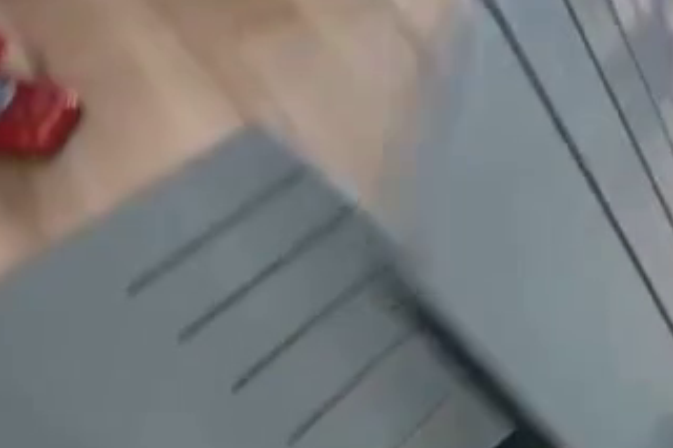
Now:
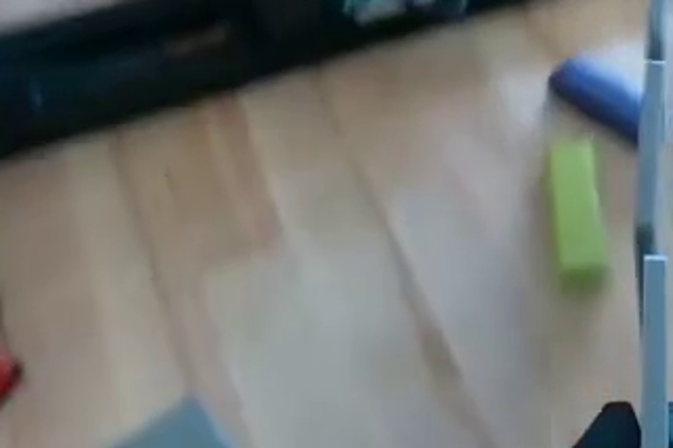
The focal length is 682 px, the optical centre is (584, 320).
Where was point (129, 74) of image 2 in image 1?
out of view
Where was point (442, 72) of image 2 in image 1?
out of view
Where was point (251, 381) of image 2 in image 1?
[300, 113]
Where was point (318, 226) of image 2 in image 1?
[330, 5]
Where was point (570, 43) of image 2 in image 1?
out of view
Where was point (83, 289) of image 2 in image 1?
[121, 50]
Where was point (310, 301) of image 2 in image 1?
[337, 58]
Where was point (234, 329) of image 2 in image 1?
[274, 77]
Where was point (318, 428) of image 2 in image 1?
[368, 142]
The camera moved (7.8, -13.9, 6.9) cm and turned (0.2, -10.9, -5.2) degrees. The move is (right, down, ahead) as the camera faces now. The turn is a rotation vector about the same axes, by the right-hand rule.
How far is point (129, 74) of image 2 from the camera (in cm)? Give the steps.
In image 1: out of view, so can't triangulate
Depth by eye ≈ 35.2 cm
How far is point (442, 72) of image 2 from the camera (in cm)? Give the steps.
In image 1: out of view, so can't triangulate
Depth by eye ≈ 38.3 cm
